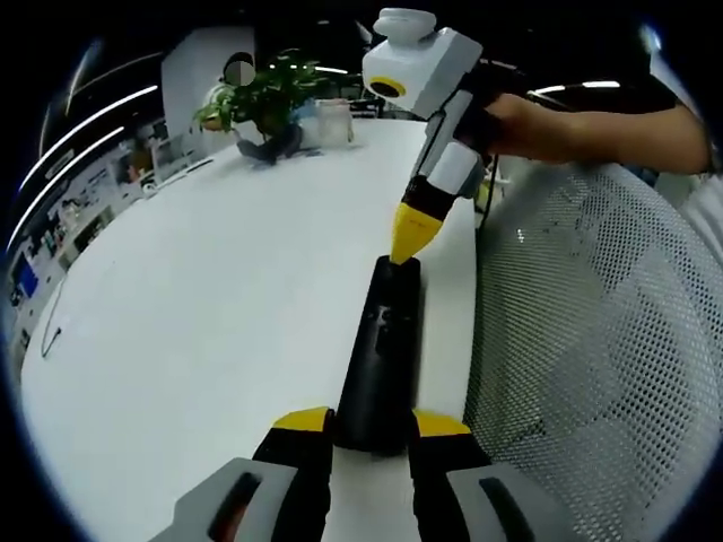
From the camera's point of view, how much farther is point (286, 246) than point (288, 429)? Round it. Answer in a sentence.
That's about 16 cm.
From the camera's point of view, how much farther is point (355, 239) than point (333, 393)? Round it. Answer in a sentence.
That's about 11 cm.
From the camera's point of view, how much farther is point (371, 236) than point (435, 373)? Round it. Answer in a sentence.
That's about 11 cm.
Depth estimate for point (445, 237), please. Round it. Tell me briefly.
Approximately 25 cm.
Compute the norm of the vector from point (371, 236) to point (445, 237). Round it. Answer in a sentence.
I get 8 cm.
